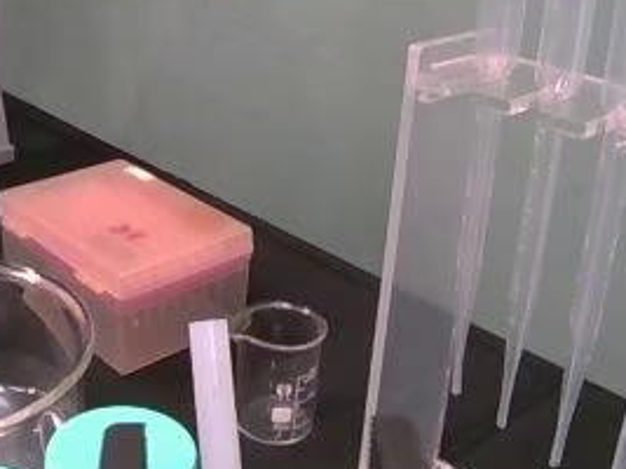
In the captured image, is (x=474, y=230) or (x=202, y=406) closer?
(x=202, y=406)

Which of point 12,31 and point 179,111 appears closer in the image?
point 179,111

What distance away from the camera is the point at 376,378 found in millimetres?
339

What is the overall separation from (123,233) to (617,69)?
0.268m

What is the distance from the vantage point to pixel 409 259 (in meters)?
0.320

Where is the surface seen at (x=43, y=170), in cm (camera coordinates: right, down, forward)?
(-18.7, -4.4, 62.6)

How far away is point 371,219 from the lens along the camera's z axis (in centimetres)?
91.1

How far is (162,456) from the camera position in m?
0.207

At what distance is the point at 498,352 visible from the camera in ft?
1.605

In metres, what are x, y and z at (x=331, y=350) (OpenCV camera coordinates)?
(0.008, 0.057, 0.476)

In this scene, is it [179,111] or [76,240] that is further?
[179,111]

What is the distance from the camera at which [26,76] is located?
1.305 meters

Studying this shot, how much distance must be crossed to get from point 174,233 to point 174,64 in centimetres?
63.6

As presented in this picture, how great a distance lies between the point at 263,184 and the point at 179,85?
0.163 meters

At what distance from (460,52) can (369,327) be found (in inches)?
9.05

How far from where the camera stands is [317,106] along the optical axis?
0.916 metres

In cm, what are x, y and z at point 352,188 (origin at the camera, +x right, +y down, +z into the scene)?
(3.7, -4.6, 91.6)

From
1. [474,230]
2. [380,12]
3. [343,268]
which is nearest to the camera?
[474,230]

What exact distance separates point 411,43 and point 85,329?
61.0 cm

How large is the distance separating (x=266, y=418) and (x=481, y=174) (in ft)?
0.510

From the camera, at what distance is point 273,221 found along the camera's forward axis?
101.0 cm

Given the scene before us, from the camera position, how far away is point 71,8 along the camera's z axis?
1.172m

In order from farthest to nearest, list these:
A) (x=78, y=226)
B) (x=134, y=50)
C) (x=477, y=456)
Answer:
(x=134, y=50)
(x=78, y=226)
(x=477, y=456)
